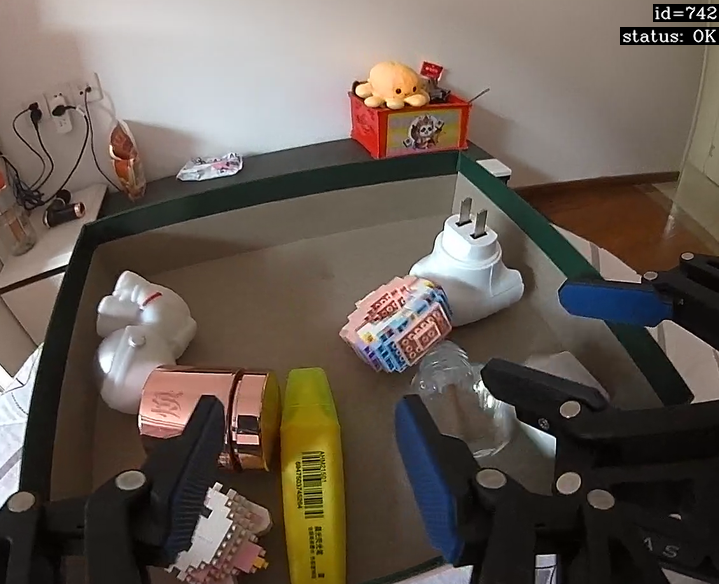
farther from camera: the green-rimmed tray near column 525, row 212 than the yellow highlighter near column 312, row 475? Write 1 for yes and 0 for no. 1
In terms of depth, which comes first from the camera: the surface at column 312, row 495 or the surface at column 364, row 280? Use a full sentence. Comparing how far the surface at column 312, row 495 and the surface at column 364, row 280 are from the camera, the nearer is the surface at column 312, row 495.
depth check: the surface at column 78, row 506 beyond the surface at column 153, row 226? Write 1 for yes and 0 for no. 0
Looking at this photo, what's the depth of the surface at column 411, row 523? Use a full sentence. In this image, the depth of the surface at column 411, row 523 is roughly 145 mm.
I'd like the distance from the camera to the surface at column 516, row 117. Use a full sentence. The z-distance from the camera to the surface at column 516, row 117 is 1419 mm.
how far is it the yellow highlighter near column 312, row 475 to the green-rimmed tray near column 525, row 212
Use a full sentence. Measured point to point, the yellow highlighter near column 312, row 475 and the green-rimmed tray near column 525, row 212 are 193 mm apart.
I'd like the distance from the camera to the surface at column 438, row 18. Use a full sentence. Measured from the camera, the surface at column 438, row 18 is 1052 mm away.
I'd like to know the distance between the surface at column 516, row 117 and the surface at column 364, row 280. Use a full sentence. As the crow flies, the surface at column 516, row 117 to the surface at column 364, row 280 is 1517 mm.
